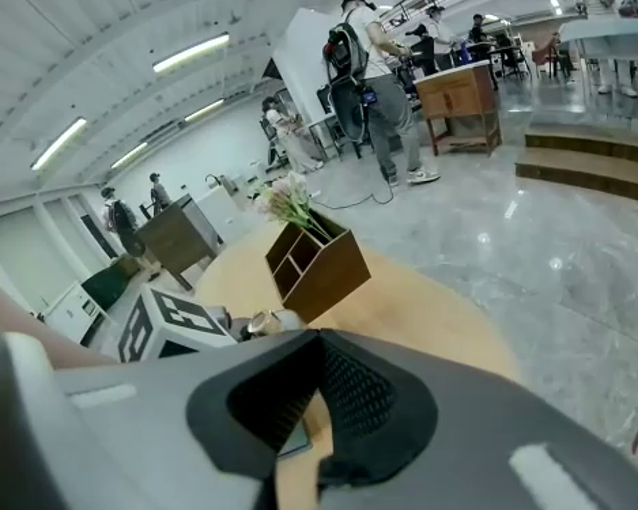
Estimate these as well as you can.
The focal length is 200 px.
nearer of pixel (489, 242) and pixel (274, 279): pixel (274, 279)
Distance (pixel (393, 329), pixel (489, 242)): 861 mm
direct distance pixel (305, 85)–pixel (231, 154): 2293 mm
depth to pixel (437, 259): 897 mm
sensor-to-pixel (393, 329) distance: 292 mm
